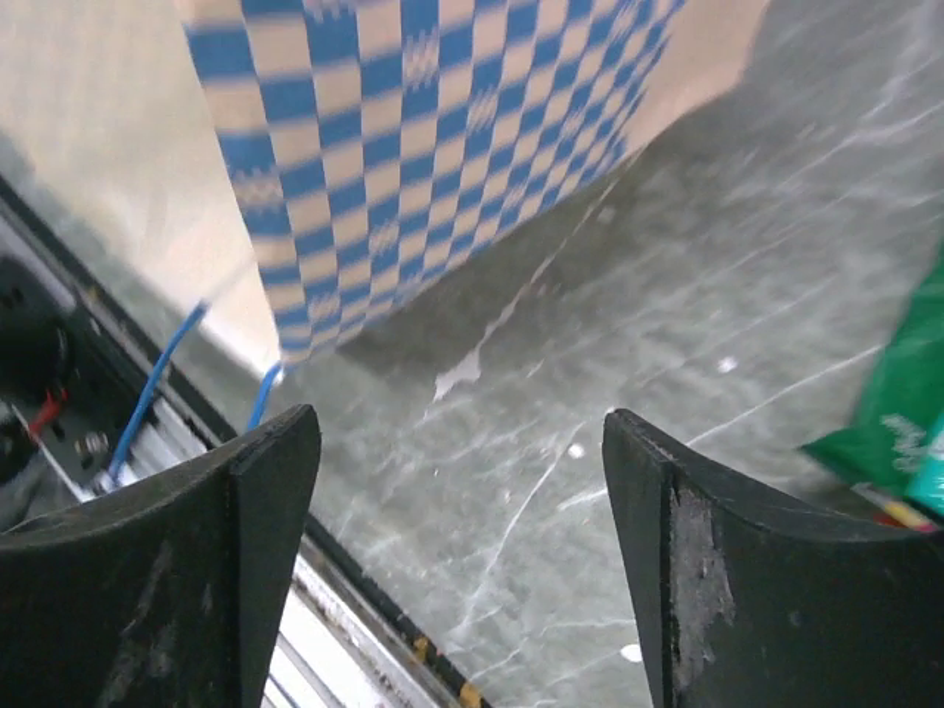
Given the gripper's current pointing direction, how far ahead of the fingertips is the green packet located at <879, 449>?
It's 4.3 cm.

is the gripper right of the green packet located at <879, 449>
No.

